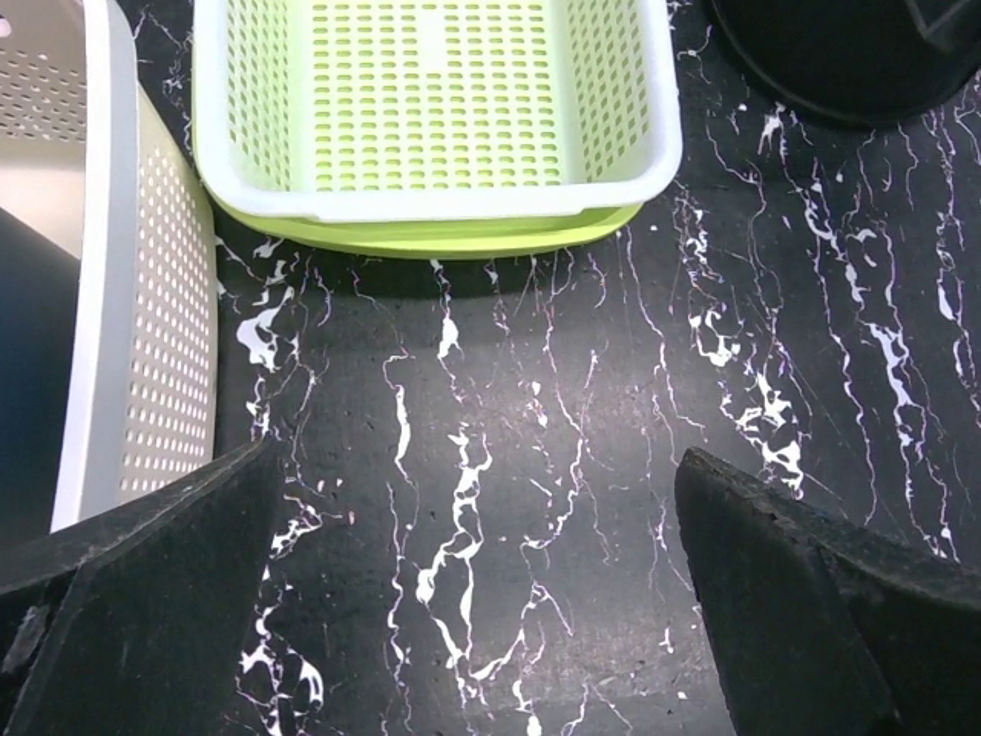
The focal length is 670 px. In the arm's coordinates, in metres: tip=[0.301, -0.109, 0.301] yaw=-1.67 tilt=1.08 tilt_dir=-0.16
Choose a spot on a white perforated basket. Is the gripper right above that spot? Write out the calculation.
White perforated basket: pixel (154, 353)
Where the gripper would land: (433, 492)
Offset right in the image ~ -0.136 m
Offset up in the image ~ 0.060 m
Image right, in the arm's axes = (cos(yaw), sin(yaw)) = (cos(-1.67), sin(-1.67)) = (-0.099, -0.995)
Image up, in the arm's axes = (-sin(yaw), cos(yaw)) = (0.995, -0.099)
Move = offset right * image right + offset up * image up = -0.136 * (-0.099, -0.995) + 0.060 * (0.995, -0.099) = (0.073, 0.129) m
Goal = tip + move = (0.301, -0.109) + (0.073, 0.129) = (0.374, 0.020) m
Distance to move = sqrt(0.073**2 + 0.129**2) = 0.148 m
Lined up (within 0.02 m)? 0.148 >= 0.02, so no
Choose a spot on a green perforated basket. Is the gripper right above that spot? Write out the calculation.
Green perforated basket: pixel (437, 108)
Where the gripper would land: (433, 492)
Offset right in the image ~ -0.001 m
Offset up in the image ~ 0.267 m
Image right, in the arm's axes = (cos(yaw), sin(yaw)) = (cos(-1.67), sin(-1.67)) = (-0.099, -0.995)
Image up, in the arm's axes = (-sin(yaw), cos(yaw)) = (0.995, -0.099)
Move = offset right * image right + offset up * image up = -0.001 * (-0.099, -0.995) + 0.267 * (0.995, -0.099) = (0.266, -0.025) m
Goal = tip + move = (0.301, -0.109) + (0.266, -0.025) = (0.567, -0.134) m
Distance to move = sqrt(0.266**2 + (-0.025)**2) = 0.267 m
Lined up (within 0.02 m)? 0.267 >= 0.02, so no
